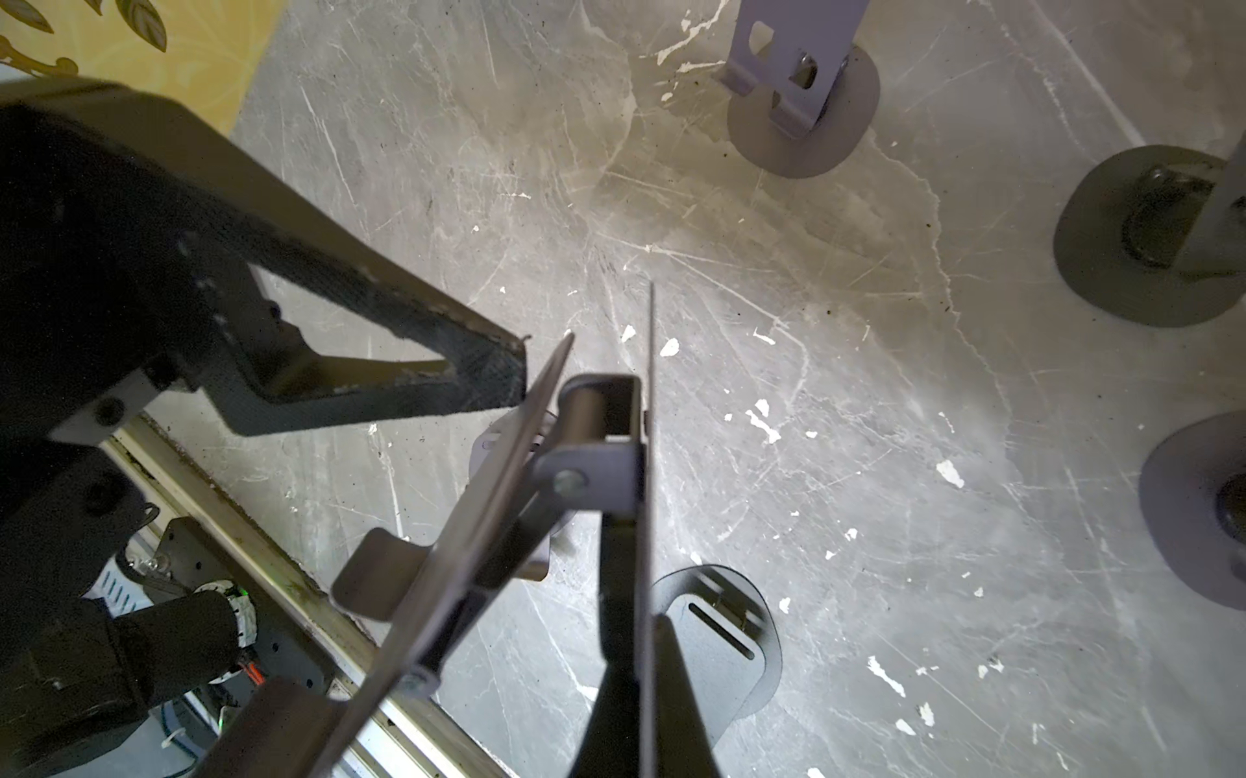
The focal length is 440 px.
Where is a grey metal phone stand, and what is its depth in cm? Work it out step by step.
Location: (1148, 249)
Opposite edges: (1149, 146), (1149, 325)
Size in pixels = 325 - 146 = 179 px
Actual size ≈ 8.6 cm
Distance from the camera = focal length * actual size / size in pixels = 440 * 8.6 / 179 = 21.1 cm
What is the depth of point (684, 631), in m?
0.25
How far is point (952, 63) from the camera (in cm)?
24.8
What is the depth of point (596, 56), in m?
0.31
